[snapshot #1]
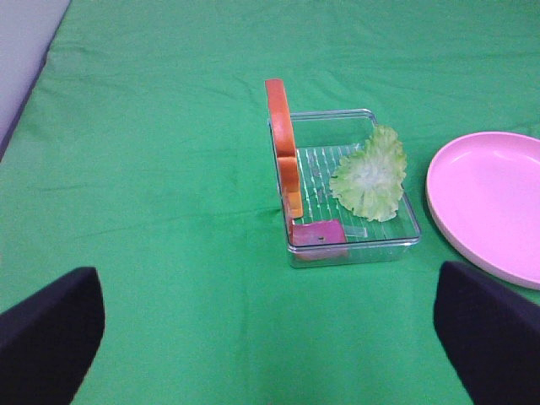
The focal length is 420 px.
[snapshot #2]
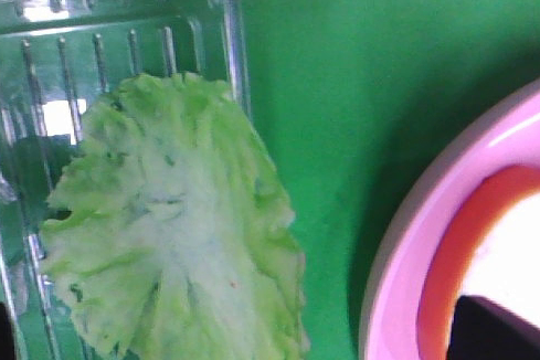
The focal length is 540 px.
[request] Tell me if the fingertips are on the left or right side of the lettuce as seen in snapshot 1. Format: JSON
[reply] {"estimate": "left"}
